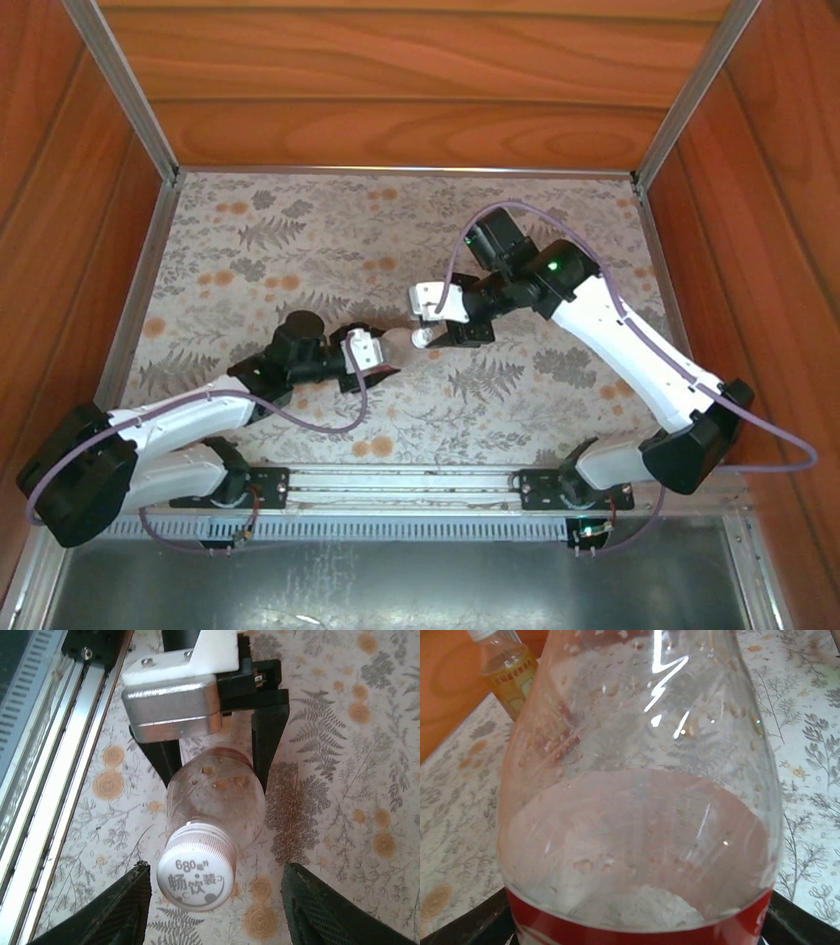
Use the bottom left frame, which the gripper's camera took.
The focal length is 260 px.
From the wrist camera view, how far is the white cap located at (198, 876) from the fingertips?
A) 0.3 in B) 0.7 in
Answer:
A)
